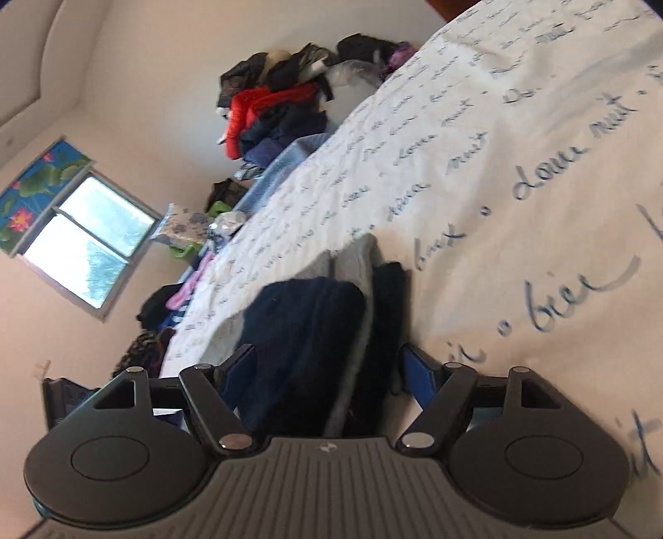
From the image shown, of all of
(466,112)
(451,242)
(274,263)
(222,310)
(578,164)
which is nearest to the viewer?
(578,164)

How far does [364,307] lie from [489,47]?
28.3cm

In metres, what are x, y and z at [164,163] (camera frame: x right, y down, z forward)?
(-1.618, -1.127, 2.619)

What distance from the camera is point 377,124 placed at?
1.140 feet

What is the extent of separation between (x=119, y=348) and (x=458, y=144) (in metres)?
2.432

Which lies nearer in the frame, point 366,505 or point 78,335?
point 366,505

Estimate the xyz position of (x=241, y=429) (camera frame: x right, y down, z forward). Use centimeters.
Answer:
(-1.9, 3.4, 6.1)

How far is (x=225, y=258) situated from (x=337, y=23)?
6.299ft

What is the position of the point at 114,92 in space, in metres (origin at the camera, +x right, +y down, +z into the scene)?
(-2.016, -1.751, 2.014)

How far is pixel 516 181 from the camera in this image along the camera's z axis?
0.129m

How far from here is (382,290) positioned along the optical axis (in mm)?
160

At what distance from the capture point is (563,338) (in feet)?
0.264

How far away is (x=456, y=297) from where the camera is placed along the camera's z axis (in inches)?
5.16

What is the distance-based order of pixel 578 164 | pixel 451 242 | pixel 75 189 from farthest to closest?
pixel 75 189 > pixel 451 242 > pixel 578 164

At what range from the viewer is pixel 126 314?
2016 mm

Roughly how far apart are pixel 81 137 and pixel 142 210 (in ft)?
3.698

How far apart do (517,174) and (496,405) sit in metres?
0.113

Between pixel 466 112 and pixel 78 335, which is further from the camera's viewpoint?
pixel 78 335

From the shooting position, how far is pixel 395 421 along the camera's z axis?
0.373 feet

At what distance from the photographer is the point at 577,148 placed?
10.1cm

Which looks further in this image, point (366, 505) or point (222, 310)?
point (222, 310)

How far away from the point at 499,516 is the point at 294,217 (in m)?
0.416

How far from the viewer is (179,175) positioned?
273.8 centimetres
